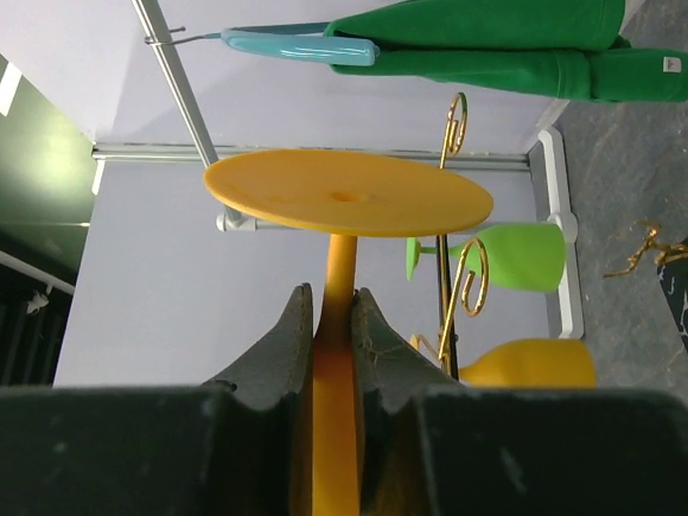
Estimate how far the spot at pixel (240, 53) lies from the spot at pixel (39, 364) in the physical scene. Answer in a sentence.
The spot at pixel (39, 364) and the spot at pixel (240, 53) sit about 234.5 centimetres from each other.
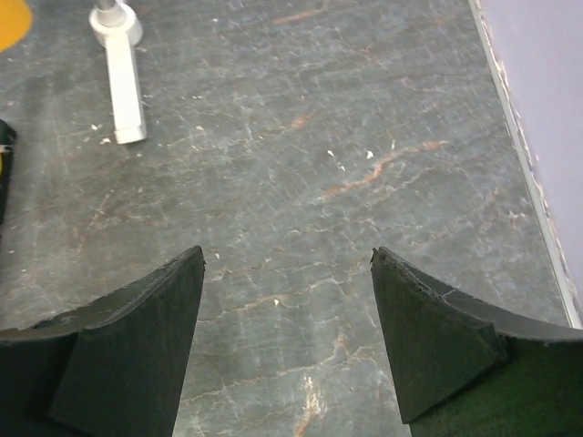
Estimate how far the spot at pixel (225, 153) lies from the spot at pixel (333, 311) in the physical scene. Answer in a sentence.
The spot at pixel (333, 311) and the spot at pixel (225, 153) sit about 21.8 centimetres from each other.
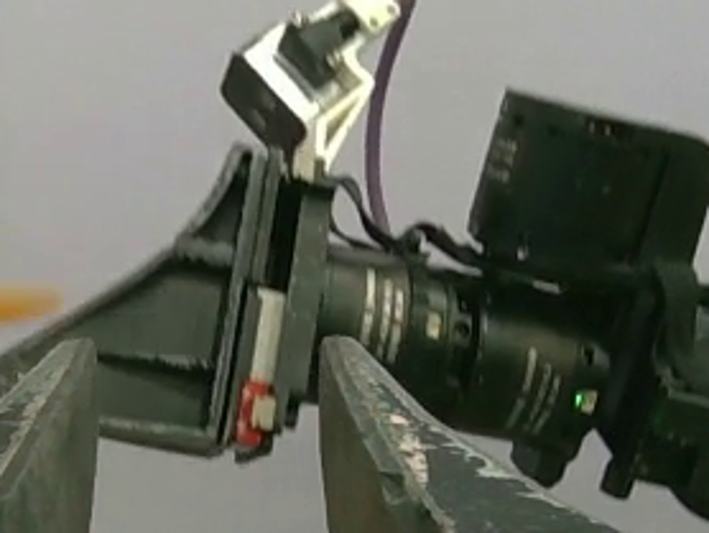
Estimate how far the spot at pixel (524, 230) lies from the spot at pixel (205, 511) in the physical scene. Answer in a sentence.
The spot at pixel (205, 511) and the spot at pixel (524, 230) sit about 63.8 centimetres from each other.
